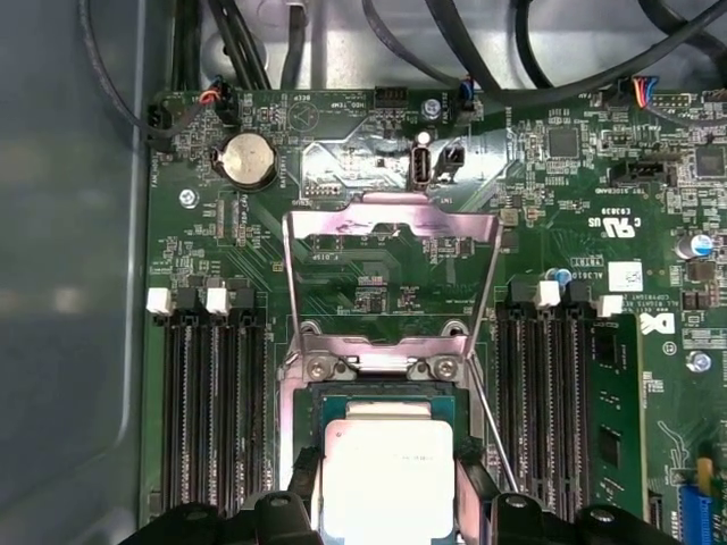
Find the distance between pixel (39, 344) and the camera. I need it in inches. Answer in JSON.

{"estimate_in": 4.7}

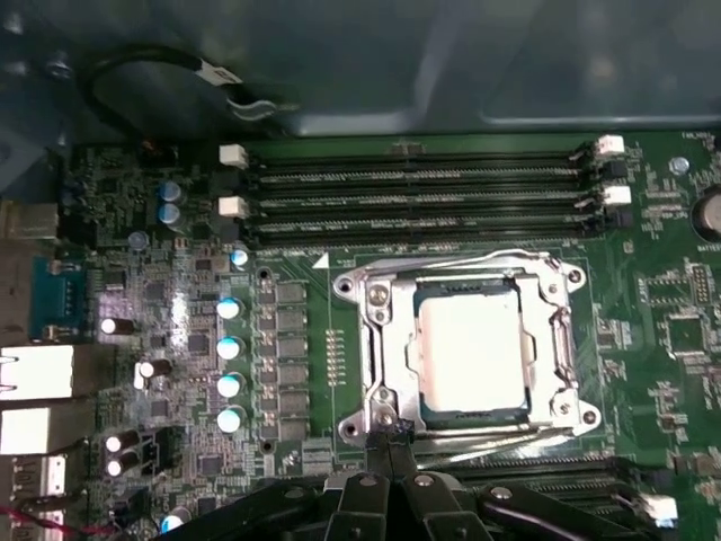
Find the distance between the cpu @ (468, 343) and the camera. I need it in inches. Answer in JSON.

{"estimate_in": 6.7}

